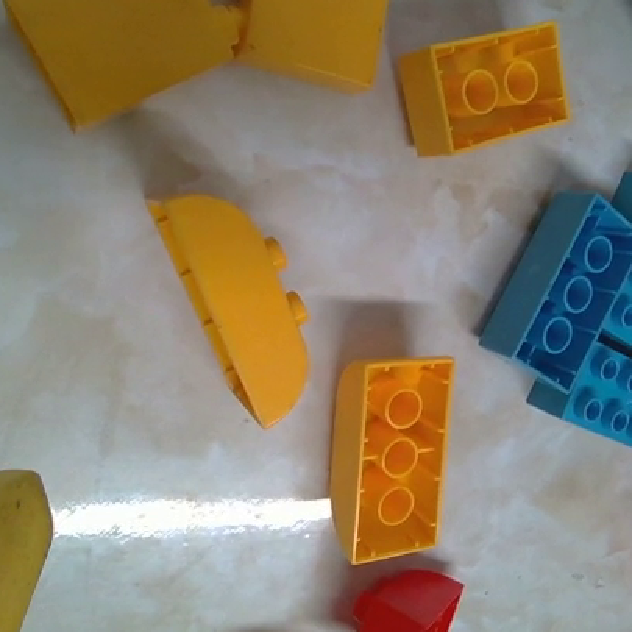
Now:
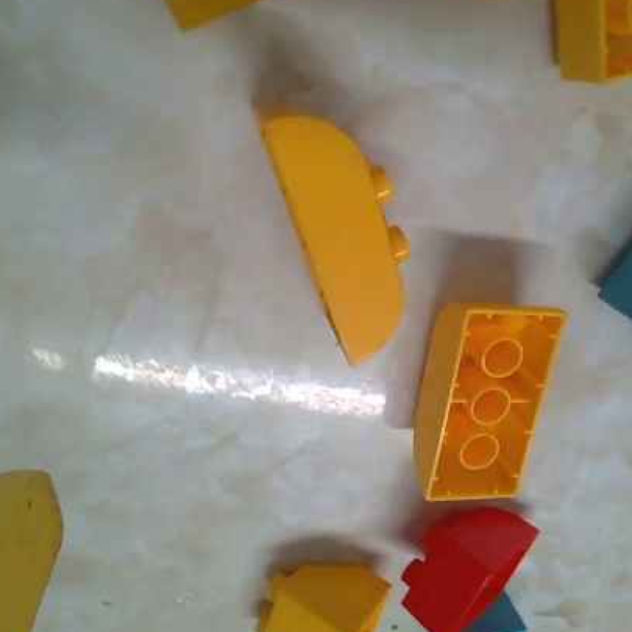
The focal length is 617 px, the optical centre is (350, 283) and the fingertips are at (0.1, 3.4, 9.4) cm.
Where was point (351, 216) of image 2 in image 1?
[252, 281]
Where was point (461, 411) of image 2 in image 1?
[373, 467]
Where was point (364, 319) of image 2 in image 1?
[272, 381]
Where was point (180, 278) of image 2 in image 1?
[82, 370]
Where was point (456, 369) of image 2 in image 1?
[363, 425]
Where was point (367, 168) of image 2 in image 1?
[261, 238]
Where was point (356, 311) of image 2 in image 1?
[264, 374]
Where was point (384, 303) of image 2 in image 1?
[290, 364]
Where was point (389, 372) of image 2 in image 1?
[300, 440]
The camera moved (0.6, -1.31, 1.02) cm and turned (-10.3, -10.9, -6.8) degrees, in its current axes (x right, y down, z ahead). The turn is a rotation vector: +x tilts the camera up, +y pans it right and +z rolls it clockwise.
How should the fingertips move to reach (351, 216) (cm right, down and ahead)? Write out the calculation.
In image 1: (252, 281)
Lens distortion: small
Without the rotation = (252, 281) rotated by (10.3, 10.9, 6.8) degrees = (377, 165)
Parallax in y = 165 - 216 = -51 px
Pixels from centre = 165 - 283 = -118 px
Depth = (focal length × move down - pixels from centre × move ahead) / parallax = (617 × (-1.31) - (-118) × 1.02) / (-51) = (-808.27 - (-120.36)) / (-51) = -687.91 / (-51) = 13.5 cm
Right of the camera = (x - centre x) × depth / focal length = (351 - 350) × 13.5 / 617 = 0.0 cm
Down from the camera = (y - centre y) × depth / focal length = (216 - 283) × 13.5 / 617 = -1.5 cm
Offset = (right, down, depth) - fingertips = (0.0, -1.5, 13.5) - (0.1, 3.4, 9.4) = (-0.1, -4.9, 4.1) cm
Is that point where the fingertips would close? no
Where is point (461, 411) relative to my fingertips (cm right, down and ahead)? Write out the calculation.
In image 1: (373, 467)
Lens distortion: small
Without the rotation = (373, 467) rotated by (10.3, 10.9, 6.8) degrees = (474, 362)
Parallax in y = 362 - 411 = -49 px
Pixels from centre = 362 - 283 = 79 px
Depth = (focal length × move down - pixels from centre × move ahead) / parallax = (617 × (-1.31) - 79 × 1.02) / (-49) = (-808.27 - 80.58) / (-49) = -888.85 / (-49) = 18.1 cm
Right of the camera = (x - centre x) × depth / focal length = (461 - 350) × 18.1 / 617 = 3.3 cm
Down from the camera = (y - centre y) × depth / focal length = (411 - 283) × 18.1 / 617 = 3.8 cm
Offset = (right, down, depth) - fingertips = (3.3, 3.8, 18.1) - (0.1, 3.4, 9.4) = (3.2, 0.4, 8.7) cm
Is that point where the fingertips would close? no
